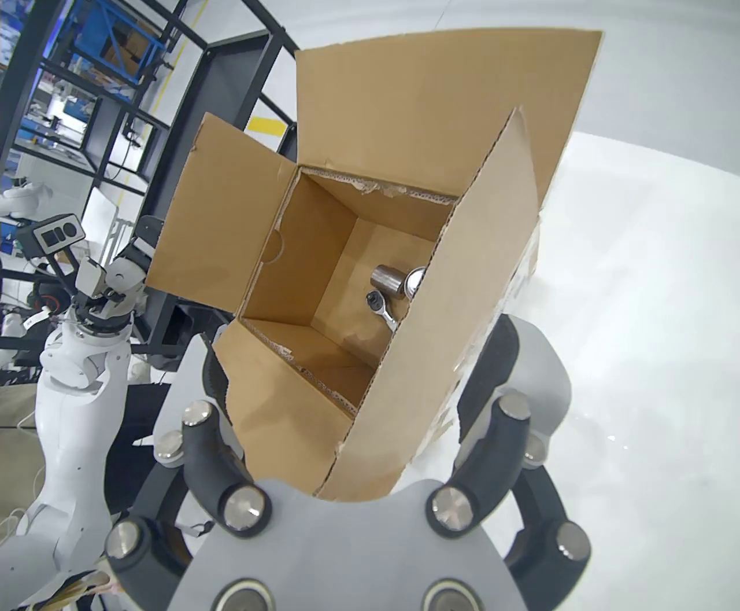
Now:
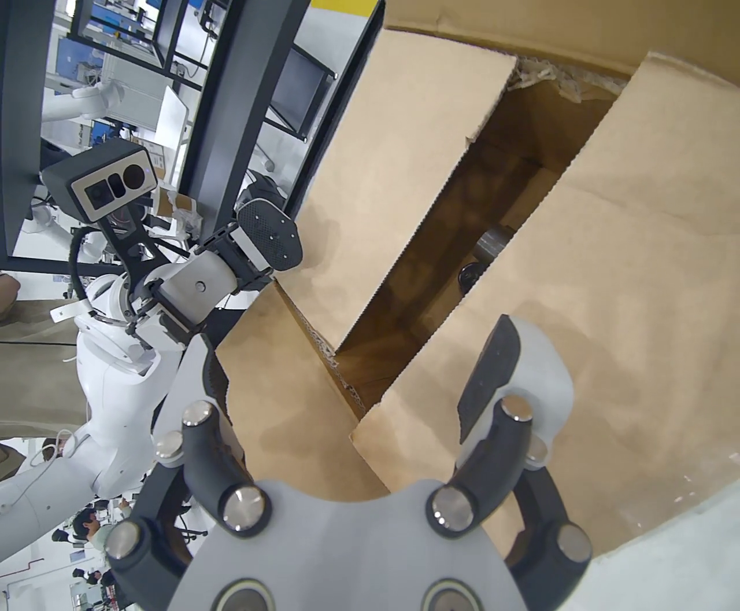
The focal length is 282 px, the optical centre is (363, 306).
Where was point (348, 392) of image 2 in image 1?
[302, 371]
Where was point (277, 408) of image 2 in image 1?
[249, 401]
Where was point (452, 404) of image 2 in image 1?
[361, 338]
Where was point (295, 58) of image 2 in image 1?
hidden
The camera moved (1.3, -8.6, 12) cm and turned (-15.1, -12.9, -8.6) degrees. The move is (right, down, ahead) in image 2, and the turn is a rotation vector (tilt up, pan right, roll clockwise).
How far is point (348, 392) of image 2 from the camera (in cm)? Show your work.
Same point in image 1: (302, 371)
Lens distortion: small
With the camera's turn undone = (302, 371) rotated by (15.1, 12.9, 8.6) degrees = (364, 290)
Parallax in y = 290 − 392 = -102 px
Pixels from centre = 290 − 306 = -16 px
Depth = (focal length × move down − pixels from centre × move ahead) / parallax = (282 × (-8.6) − (-16) × 12) / (-102) = (-2425.2 − (-192)) / (-102) = -2233.2 / (-102) = 21.9 cm
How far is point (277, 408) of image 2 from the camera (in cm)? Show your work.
Same point in image 1: (249, 401)
Lens distortion: small
With the camera's turn undone = (249, 401) rotated by (15.1, 12.9, 8.6) degrees = (315, 308)
Parallax in y = 308 − 408 = -100 px
Pixels from centre = 308 − 306 = 2 px
Depth = (focal length × move down − pixels from centre × move ahead) / parallax = (282 × (-8.6) − 2 × 12) / (-100) = (-2425.2 − 24) / (-100) = -2449.2 / (-100) = 24.5 cm
